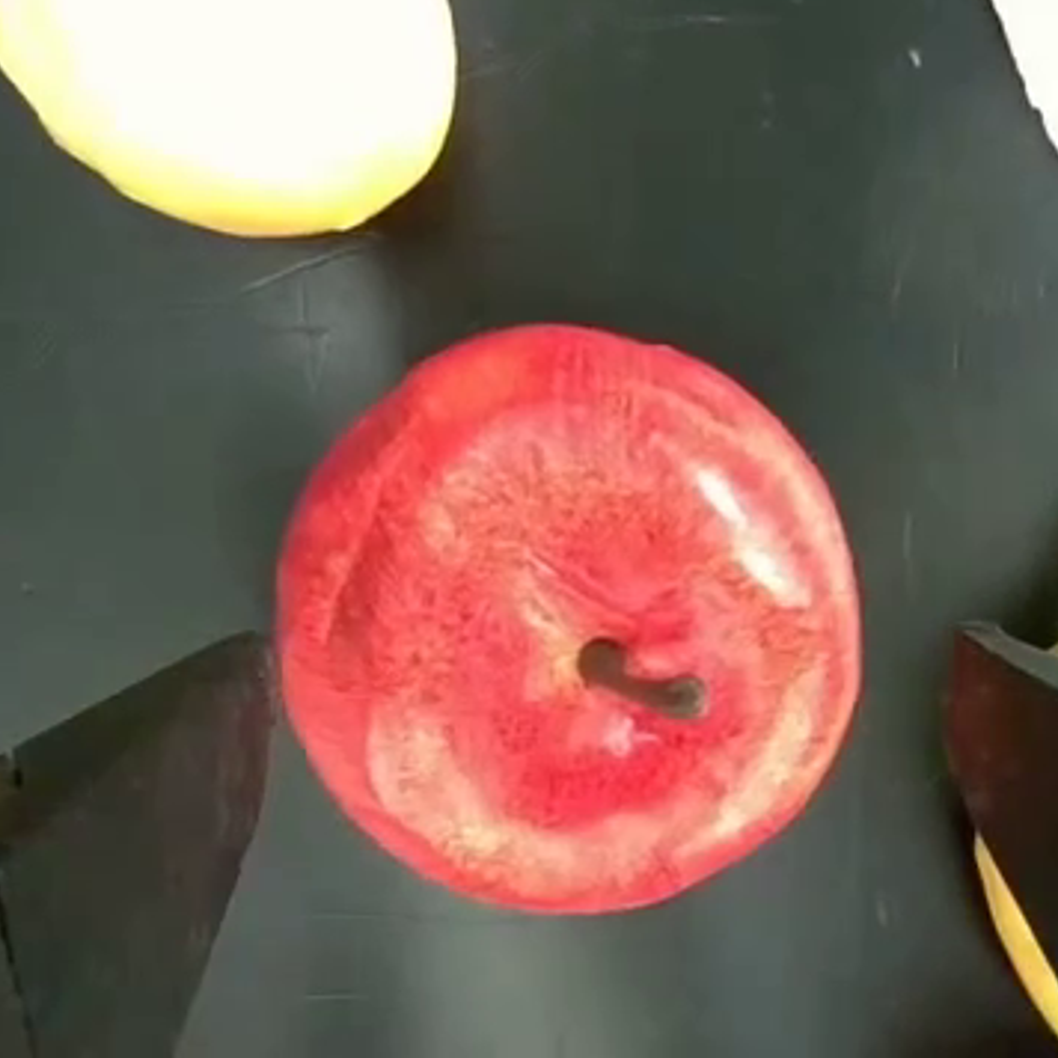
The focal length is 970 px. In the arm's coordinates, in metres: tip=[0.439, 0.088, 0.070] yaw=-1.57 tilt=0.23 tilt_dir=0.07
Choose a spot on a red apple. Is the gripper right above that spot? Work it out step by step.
Red apple: pixel (586, 729)
Where the gripper would land: (602, 565)
Offset right in the image ≈ -0.005 m
Offset up in the image ≈ -0.009 m
Image right, in the arm's axes = (cos(yaw), sin(yaw)) = (cos(-1.57), sin(-1.57)) = (0.001, -1.000)
Image up, in the arm's axes = (-sin(yaw), cos(yaw)) = (1.000, 0.001)
Move = offset right × image right + offset up × image up = -0.005 × (0.001, -1.000) + (-0.009) × (1.000, 0.001) = (-0.009, 0.005) m
Goal = tip + move = (0.439, 0.088) + (-0.009, 0.005) = (0.430, 0.093) m
Length of the move = √((-0.009)² + 0.005²) = 0.010 m
Lined up (within 0.02 m)? 0.010 < 0.02, so yes
